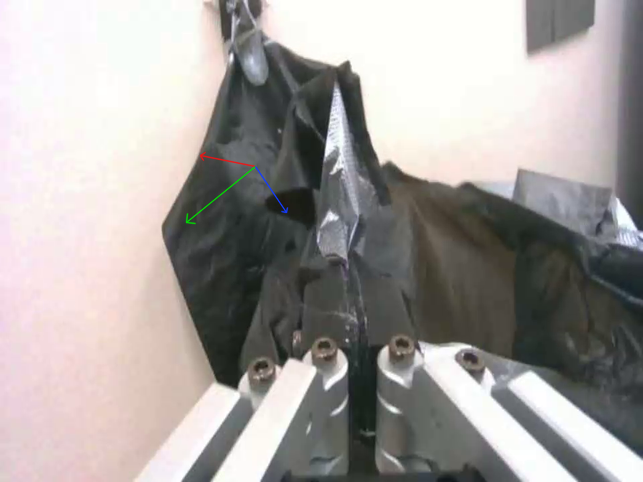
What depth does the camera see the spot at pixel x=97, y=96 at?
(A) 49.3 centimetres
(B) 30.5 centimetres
(B)

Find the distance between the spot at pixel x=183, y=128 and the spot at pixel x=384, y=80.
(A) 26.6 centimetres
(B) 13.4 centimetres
(A)

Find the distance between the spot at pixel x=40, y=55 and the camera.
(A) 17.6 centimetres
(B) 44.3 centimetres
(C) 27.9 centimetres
(C)

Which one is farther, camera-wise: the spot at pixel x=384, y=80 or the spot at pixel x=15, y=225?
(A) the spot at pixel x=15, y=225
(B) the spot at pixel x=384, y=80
(B)

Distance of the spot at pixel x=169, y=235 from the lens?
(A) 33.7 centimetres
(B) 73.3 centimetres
(A)

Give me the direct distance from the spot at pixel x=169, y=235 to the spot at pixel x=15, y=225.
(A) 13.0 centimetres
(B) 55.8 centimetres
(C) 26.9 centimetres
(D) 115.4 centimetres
(A)

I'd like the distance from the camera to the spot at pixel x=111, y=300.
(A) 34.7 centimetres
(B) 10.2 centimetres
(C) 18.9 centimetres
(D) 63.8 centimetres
(A)

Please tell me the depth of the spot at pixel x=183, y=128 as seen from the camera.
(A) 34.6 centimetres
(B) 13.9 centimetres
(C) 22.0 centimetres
(A)

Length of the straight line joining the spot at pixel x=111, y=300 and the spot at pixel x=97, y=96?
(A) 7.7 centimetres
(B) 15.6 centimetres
(B)

